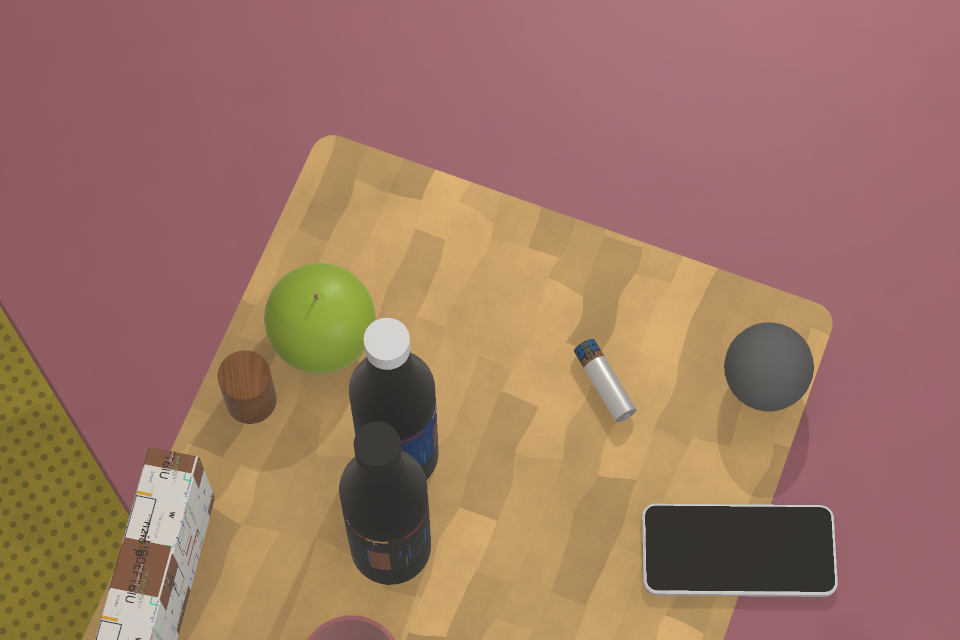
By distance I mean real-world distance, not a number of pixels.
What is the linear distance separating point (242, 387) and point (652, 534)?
321 mm

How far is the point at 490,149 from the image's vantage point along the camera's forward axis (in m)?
1.678

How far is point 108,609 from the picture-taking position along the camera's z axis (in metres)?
1.434

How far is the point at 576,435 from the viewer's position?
1.586 metres

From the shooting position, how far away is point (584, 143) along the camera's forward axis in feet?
5.513

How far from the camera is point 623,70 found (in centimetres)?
170.6

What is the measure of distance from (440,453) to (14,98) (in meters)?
0.460

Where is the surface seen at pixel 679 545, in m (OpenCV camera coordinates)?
(0.147, 0.166, 1.544)

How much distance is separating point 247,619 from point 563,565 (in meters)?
0.235

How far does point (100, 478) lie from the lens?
2532mm

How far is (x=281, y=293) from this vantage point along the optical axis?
5.101 ft

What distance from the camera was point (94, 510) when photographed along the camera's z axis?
2516 mm

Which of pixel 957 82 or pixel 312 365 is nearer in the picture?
pixel 312 365

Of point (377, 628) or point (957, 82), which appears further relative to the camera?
point (957, 82)

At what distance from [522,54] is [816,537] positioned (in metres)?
0.464

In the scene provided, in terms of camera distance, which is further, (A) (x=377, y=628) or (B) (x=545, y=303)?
(B) (x=545, y=303)

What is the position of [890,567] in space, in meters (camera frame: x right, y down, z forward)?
(0.303, 0.183, 1.547)

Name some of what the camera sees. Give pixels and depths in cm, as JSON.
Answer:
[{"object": "battery", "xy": [605, 380], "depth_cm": 158.3}, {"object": "cylinder", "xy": [247, 387], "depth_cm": 154.2}]
